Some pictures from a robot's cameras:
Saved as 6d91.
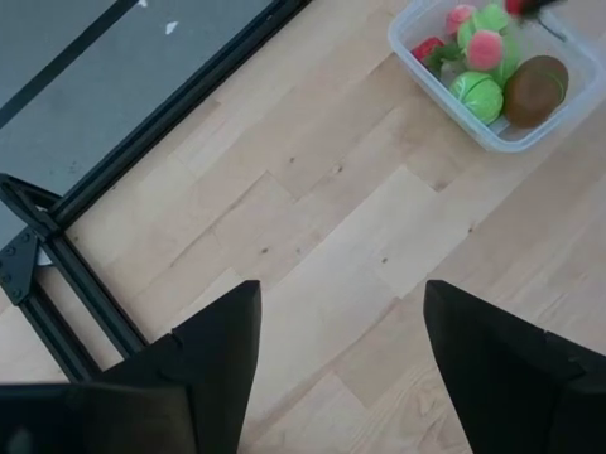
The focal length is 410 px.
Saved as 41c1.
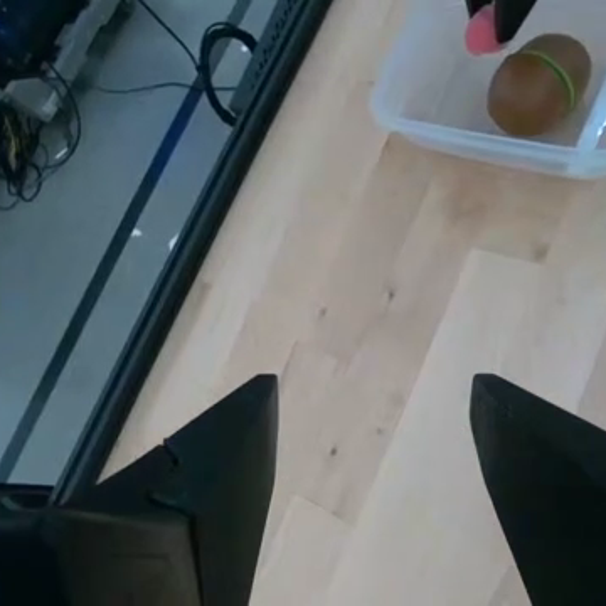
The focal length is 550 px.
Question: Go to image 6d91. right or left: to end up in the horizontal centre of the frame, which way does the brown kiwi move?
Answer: left

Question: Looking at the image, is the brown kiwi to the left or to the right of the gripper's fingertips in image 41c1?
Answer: right

